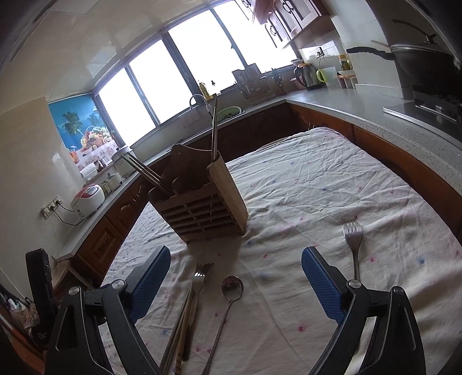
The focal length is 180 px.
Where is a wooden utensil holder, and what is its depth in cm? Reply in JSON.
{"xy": [210, 211], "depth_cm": 29.9}
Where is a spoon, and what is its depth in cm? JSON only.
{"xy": [231, 285], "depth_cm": 22.2}
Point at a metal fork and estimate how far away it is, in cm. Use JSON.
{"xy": [352, 229], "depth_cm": 20.9}
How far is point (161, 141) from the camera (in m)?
2.02
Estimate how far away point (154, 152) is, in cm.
211.0
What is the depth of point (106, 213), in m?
1.03
